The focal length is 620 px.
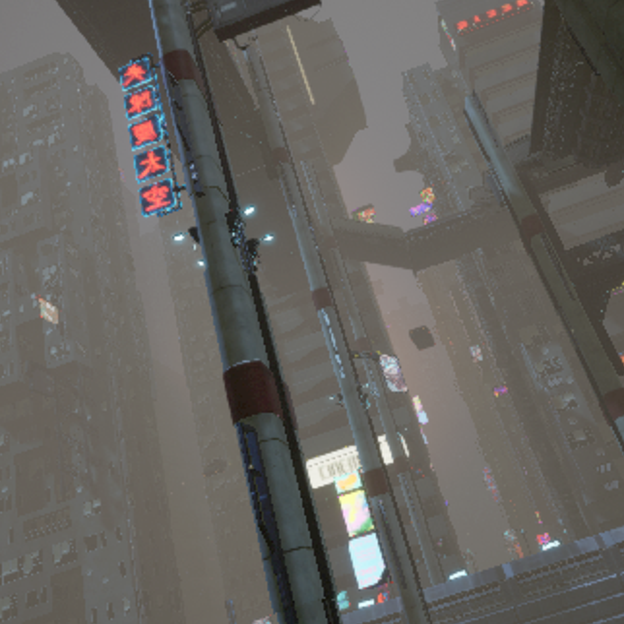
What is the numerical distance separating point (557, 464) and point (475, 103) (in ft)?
98.3

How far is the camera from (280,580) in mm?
10542

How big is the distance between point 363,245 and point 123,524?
1296 inches

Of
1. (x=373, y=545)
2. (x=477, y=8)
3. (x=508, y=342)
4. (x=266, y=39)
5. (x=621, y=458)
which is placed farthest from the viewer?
(x=266, y=39)

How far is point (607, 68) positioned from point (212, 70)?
2358cm

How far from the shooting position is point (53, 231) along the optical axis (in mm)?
72166

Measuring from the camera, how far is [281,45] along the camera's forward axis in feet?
231

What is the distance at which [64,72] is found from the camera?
81.7m

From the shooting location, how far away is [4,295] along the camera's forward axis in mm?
66579

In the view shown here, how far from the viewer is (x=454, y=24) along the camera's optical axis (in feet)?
204

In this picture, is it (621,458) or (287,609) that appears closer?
(287,609)

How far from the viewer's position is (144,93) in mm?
16831

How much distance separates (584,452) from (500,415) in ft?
79.9

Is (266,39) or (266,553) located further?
(266,39)

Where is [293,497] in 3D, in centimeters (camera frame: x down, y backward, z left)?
(343, -1165, 29)

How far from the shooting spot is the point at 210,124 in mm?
16060

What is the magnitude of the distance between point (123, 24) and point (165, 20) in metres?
15.0

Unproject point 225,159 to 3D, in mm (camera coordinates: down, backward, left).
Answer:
(-3879, -15874, 2124)

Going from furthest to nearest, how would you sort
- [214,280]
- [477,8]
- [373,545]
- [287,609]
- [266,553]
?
[477,8] → [373,545] → [214,280] → [266,553] → [287,609]

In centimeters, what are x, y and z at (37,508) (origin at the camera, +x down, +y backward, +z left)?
(1877, -6168, 2596)

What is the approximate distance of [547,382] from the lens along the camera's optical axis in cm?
4840

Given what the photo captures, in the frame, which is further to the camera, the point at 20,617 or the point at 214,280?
the point at 20,617

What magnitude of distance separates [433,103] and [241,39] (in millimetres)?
25369
